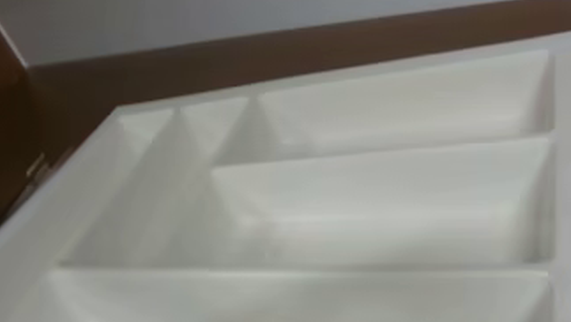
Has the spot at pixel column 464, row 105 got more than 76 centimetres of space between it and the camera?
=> Nope.
